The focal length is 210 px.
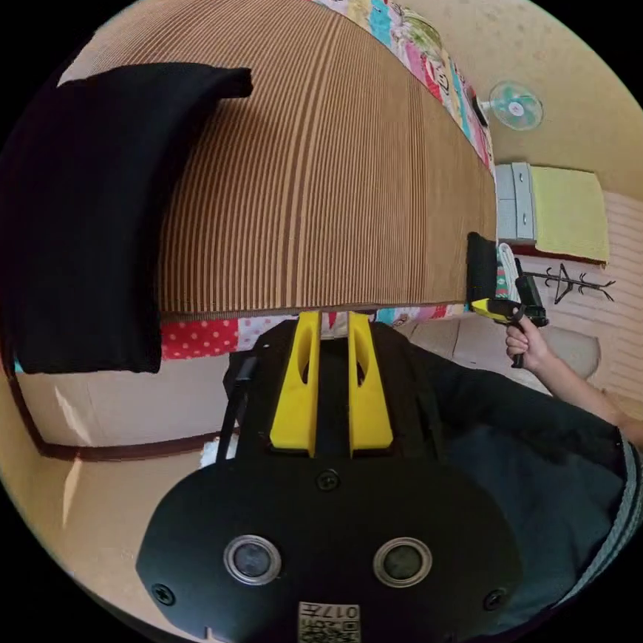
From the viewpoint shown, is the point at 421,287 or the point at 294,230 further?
the point at 421,287

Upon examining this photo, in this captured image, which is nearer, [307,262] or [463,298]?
[307,262]

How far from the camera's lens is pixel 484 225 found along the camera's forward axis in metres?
0.847

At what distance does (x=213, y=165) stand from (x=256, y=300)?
0.220 m

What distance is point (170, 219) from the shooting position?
220mm

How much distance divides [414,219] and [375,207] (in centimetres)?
16.5

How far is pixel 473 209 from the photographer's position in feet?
2.409

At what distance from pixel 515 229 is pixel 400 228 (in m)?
2.213

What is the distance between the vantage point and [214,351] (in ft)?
1.080

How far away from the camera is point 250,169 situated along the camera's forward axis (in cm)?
25.6

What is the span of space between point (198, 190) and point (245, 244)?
10.9 cm

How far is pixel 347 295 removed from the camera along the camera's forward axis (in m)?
0.420

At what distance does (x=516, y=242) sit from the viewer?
155.1 centimetres

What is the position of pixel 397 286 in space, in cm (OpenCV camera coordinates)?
(19.8, -9.1, 51.1)

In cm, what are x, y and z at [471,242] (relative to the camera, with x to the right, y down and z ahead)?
(67.4, -35.6, 74.4)

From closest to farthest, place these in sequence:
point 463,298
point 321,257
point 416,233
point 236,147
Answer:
point 236,147, point 321,257, point 416,233, point 463,298

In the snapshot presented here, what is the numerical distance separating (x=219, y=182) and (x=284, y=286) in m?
0.194

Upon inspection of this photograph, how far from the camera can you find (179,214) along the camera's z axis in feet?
0.740

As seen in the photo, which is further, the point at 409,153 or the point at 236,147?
the point at 409,153

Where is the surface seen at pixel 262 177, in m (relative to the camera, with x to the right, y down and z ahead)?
(-0.095, -0.221, 0.271)

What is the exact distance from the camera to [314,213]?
0.332 metres

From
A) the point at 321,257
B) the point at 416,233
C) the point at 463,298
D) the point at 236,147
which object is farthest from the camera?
the point at 463,298

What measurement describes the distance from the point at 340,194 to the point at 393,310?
0.311 metres
